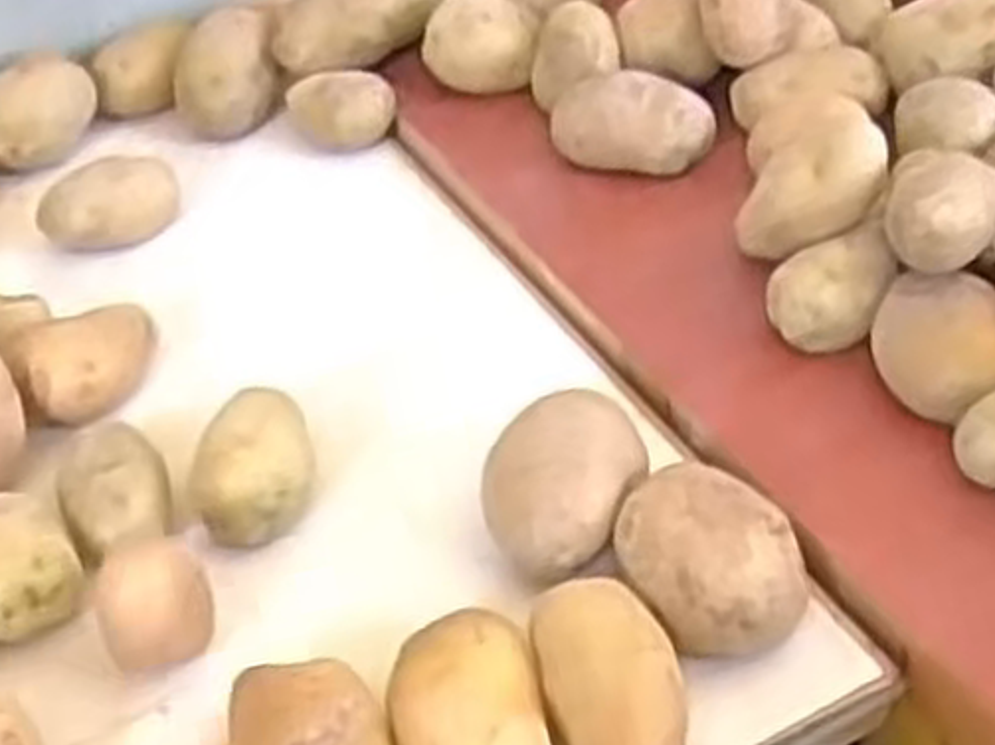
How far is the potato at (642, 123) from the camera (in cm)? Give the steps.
Endpoints: (550, 114), (716, 130)
Real size: about 8.3 cm
Size in pixels = sqrt((716 - 550)^2 + (130 - 114)^2) = 167 px
Focal length: about 1530 px
Depth = focal length * real size / size in pixels = 1530 * 8.3 / 167 = 76.0 cm
